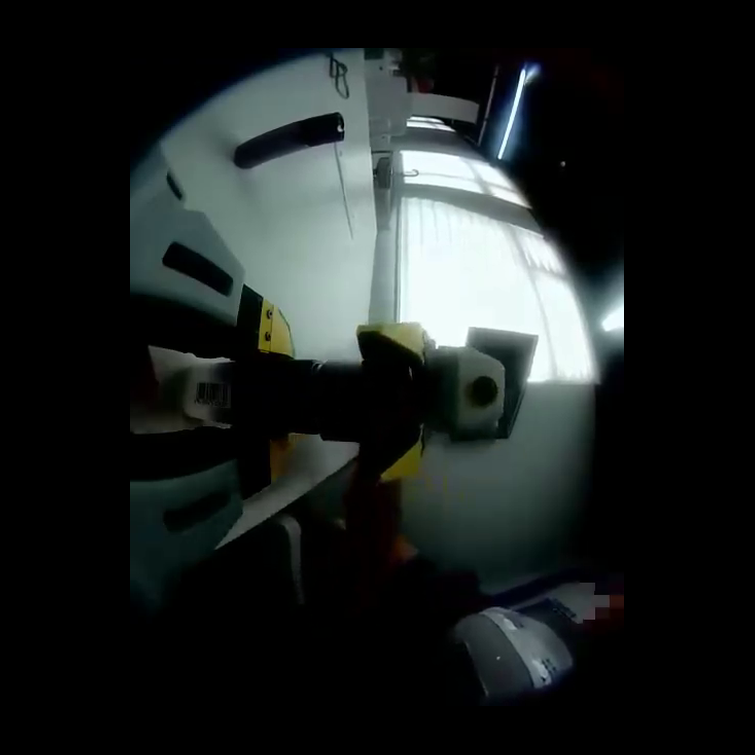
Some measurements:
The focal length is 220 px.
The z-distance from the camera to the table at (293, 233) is 199 millimetres.
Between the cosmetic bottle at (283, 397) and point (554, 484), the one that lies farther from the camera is point (554, 484).
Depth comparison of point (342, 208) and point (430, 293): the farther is point (430, 293).
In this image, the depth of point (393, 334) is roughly 79 millimetres.
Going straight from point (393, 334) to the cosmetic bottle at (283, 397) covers 55 millimetres.
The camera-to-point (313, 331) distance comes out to 314 millimetres.
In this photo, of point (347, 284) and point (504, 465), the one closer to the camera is point (347, 284).
